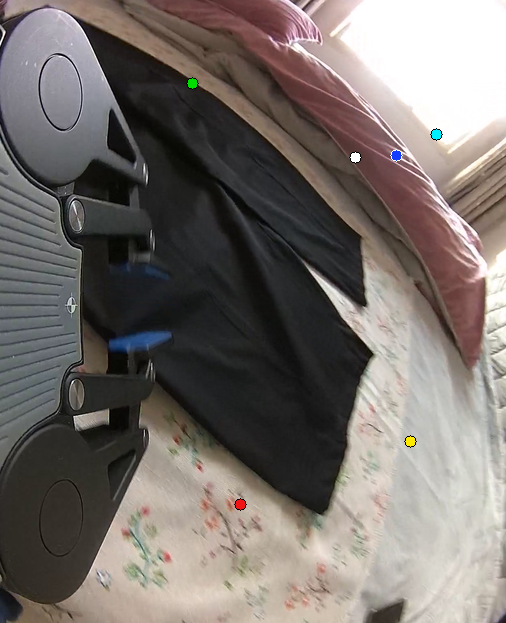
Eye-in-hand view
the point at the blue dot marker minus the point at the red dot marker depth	17 inches
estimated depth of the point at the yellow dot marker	15 inches
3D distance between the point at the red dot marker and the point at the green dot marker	24 inches
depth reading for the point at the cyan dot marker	70 inches
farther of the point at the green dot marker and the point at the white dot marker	the point at the white dot marker
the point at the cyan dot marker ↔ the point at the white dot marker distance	77 inches
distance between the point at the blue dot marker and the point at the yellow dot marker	25 inches
